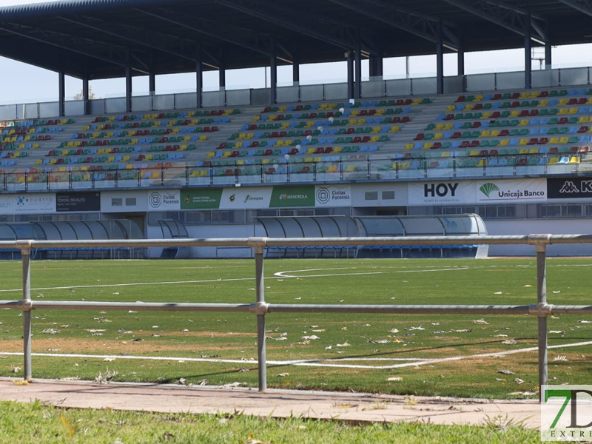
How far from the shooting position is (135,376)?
809 cm

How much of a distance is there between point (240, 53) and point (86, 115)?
10.9m

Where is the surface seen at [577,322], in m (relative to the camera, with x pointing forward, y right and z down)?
(12.43, 3.47, 1.24)

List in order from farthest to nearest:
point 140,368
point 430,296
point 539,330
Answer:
point 430,296 > point 140,368 > point 539,330

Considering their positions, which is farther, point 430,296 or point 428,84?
point 428,84

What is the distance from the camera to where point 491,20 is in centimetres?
5168

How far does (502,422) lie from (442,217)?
37.6 metres

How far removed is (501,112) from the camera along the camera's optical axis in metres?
51.8

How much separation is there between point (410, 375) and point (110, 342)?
14.1 ft

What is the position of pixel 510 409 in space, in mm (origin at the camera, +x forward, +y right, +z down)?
(6130, 1307, 1146)

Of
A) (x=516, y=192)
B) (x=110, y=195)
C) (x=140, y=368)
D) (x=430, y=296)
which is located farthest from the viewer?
(x=110, y=195)

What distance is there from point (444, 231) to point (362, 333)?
3196cm

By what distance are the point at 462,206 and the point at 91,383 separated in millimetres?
39463

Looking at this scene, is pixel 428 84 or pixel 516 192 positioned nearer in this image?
pixel 516 192

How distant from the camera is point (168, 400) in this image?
22.1ft

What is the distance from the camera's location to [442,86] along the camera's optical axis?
56518mm

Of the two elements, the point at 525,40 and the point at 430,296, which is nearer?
the point at 430,296

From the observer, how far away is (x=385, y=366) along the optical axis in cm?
852

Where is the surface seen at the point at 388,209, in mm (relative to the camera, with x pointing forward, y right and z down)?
(48918, 4509, -635)

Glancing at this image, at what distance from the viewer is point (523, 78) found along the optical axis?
5516 cm

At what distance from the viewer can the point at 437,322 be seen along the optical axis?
13.1 m

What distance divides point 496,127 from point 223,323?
1524 inches

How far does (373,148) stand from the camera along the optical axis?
167 ft
